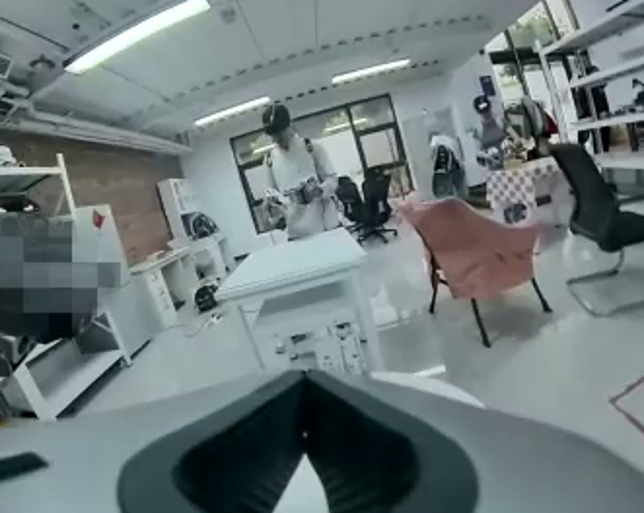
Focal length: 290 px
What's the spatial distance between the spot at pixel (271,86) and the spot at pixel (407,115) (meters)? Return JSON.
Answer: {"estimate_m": 2.554}
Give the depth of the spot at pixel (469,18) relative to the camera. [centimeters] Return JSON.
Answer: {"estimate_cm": 313.4}
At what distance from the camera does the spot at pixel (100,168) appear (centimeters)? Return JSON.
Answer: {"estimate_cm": 313.8}
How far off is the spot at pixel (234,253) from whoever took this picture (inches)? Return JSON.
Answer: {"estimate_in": 209.6}
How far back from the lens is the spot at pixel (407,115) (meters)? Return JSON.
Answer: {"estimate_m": 4.893}
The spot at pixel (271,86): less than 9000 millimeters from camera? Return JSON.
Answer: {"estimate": true}
